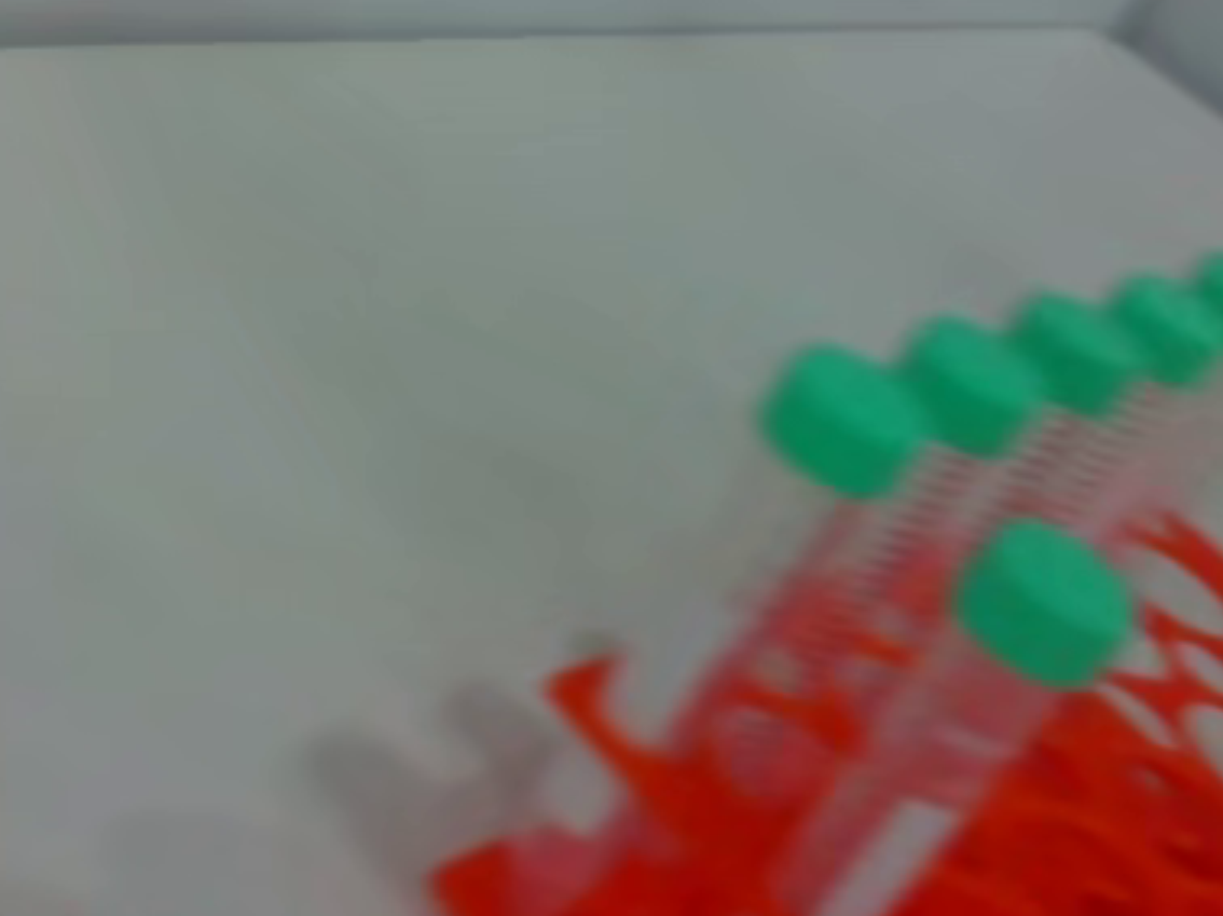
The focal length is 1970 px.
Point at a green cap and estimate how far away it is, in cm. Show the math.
Position in the image: (1043, 603)
Endpoints: (974, 556), (1116, 652)
Apparent span = sqrt((1116 - 974)^2 + (652 - 556)^2) = 171 px
Real span: about 2.0 cm
Distance from the camera = focal length * real span / apparent span = 1970 * 2.0 / 171 = 23.0 cm
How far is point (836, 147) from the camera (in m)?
0.68
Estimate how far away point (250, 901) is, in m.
0.30
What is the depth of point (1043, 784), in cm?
32.7
